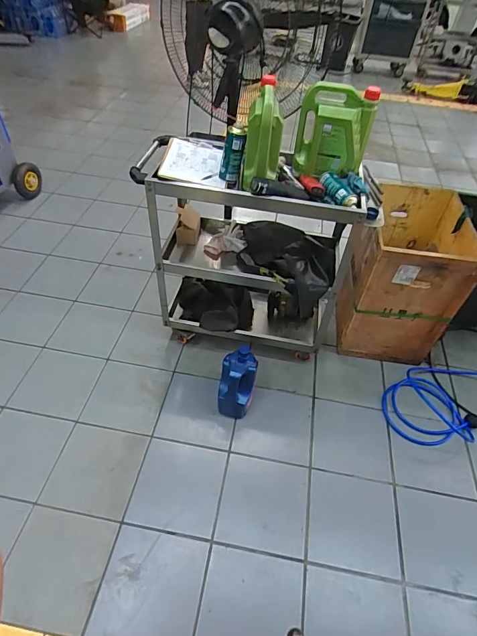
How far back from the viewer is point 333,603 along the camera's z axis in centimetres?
120.3

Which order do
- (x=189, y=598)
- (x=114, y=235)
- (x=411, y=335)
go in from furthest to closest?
1. (x=114, y=235)
2. (x=411, y=335)
3. (x=189, y=598)

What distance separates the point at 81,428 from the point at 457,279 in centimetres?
158.4

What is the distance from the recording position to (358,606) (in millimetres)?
1204

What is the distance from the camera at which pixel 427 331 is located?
166.3 centimetres

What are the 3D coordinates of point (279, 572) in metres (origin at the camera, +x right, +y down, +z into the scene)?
(0.134, 0.830, 1.239)

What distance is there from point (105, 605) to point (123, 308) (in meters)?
1.24

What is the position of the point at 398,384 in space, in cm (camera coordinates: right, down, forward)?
(74.1, 30.9, 176.2)

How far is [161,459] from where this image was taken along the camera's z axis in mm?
1460

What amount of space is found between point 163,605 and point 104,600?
17.9 centimetres

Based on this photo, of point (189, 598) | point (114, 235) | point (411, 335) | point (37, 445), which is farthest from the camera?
point (114, 235)

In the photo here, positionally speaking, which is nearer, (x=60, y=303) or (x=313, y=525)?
(x=313, y=525)

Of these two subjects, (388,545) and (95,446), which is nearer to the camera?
(388,545)

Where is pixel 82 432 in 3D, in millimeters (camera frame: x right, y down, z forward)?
(-619, 457, 1509)

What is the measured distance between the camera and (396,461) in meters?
1.53

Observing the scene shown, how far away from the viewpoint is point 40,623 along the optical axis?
1095mm

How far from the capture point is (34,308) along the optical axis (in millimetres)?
1963

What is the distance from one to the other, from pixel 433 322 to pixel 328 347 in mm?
475

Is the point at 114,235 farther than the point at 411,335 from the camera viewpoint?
Yes

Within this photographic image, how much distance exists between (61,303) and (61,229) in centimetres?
69.9

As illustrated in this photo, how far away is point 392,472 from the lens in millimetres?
1501

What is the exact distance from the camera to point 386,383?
69.39 inches

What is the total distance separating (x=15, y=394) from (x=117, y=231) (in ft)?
4.03
